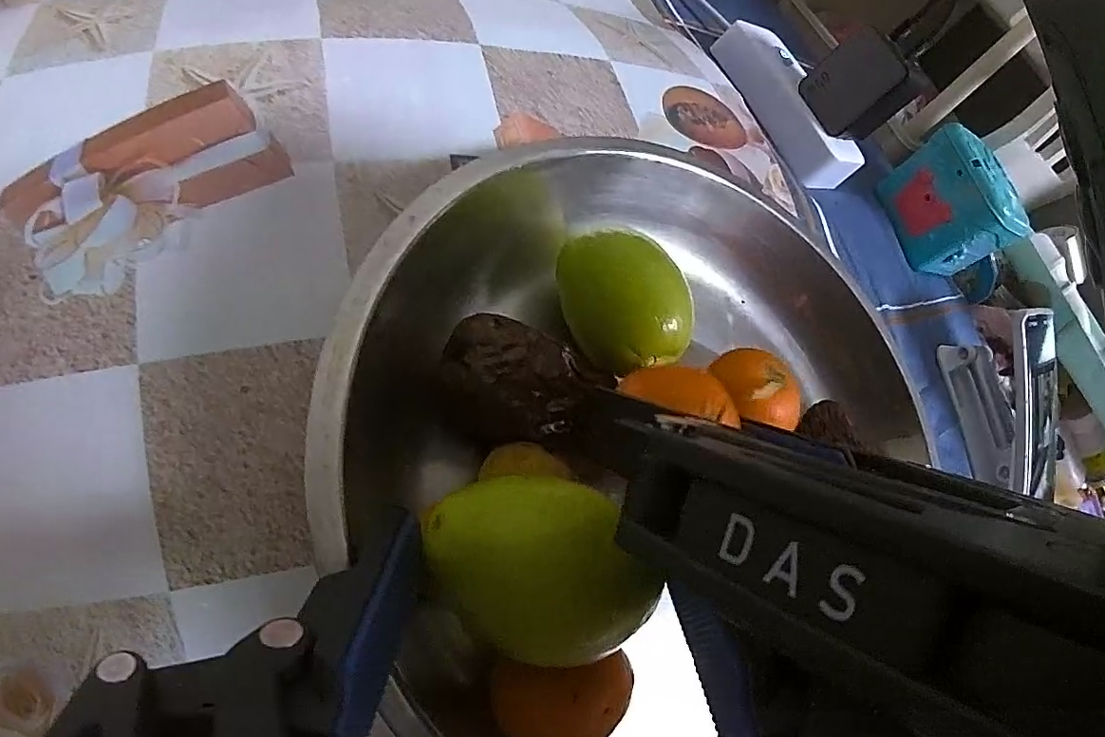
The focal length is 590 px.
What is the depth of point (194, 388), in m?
0.137
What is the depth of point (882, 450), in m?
0.214
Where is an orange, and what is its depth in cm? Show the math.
Pixel: (682, 387)
Edges: (628, 374), (734, 402)
Span in pixels = √((734 − 628)² + (402 − 374)²) = 110 px
True span ≈ 3.1 cm
Distance = focal length × true span ÷ span in pixels = 590 × 3.1 ÷ 110 = 16.6 cm
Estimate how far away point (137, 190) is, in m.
0.144
